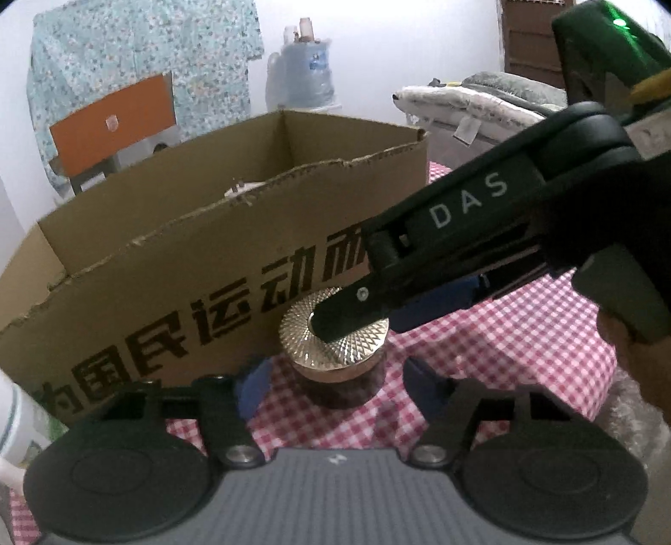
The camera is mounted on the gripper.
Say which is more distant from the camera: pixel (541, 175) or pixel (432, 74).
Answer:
Pixel (432, 74).
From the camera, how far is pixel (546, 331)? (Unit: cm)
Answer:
18.3 cm.
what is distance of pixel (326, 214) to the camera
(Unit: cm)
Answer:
16.8 cm.
